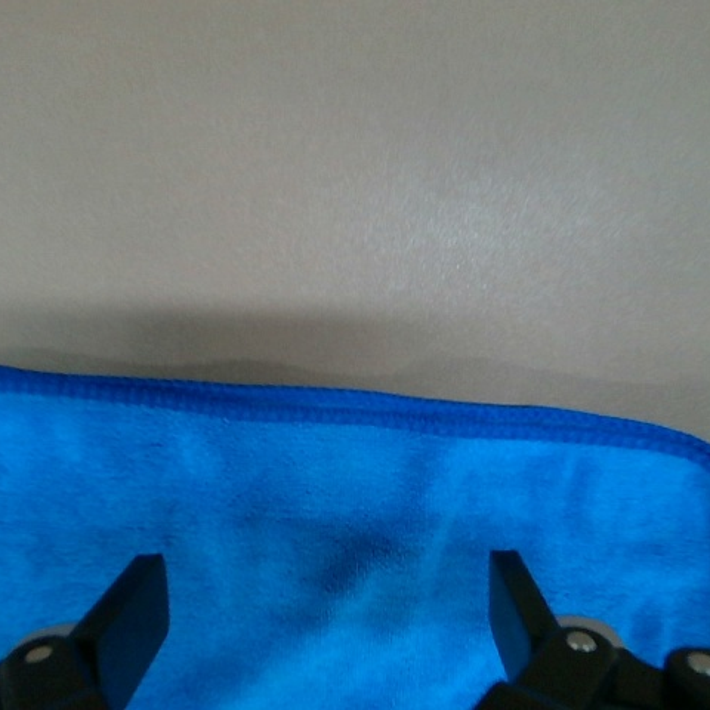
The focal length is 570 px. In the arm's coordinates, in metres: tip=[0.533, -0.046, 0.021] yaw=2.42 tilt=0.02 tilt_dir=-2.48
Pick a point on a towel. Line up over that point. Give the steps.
Towel: pixel (332, 505)
Going straight down, the gripper lands at: (331, 541)
Error right in the image ≈ 0.001 m
Error up in the image ≈ 0.011 m
Image right, in the arm's axes = (cos(yaw), sin(yaw)) = (cos(2.42), sin(2.42)) = (-0.751, 0.661)
Image up, in the arm's axes = (-sin(yaw), cos(yaw)) = (-0.661, -0.751)
Move = error right × image right + error up × image up = 0.001 × (-0.751, 0.661) + 0.011 × (-0.661, -0.751) = (-0.008, -0.008) m
Target = tip + move = (0.533, -0.046) + (-0.008, -0.008) = (0.525, -0.054) m
Length of the move = √((-0.008)² + (-0.008)²) = 0.011 m
Lined up before moving (within 0.02 m)? 0.011 < 0.02, so yes
